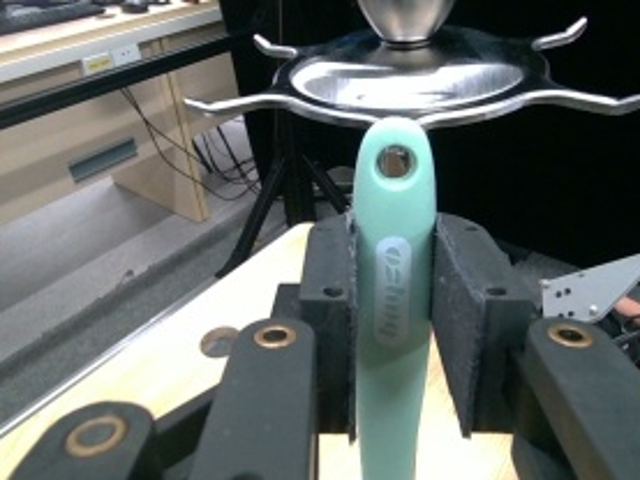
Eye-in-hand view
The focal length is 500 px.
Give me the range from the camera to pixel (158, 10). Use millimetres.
1493 millimetres.
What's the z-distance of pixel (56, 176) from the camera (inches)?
56.2 inches.
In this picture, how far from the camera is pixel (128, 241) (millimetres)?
1773 millimetres.
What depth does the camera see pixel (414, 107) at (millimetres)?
131 millimetres.
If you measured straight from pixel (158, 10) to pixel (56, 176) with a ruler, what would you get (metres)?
0.571 metres.
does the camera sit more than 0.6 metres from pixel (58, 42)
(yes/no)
Yes.
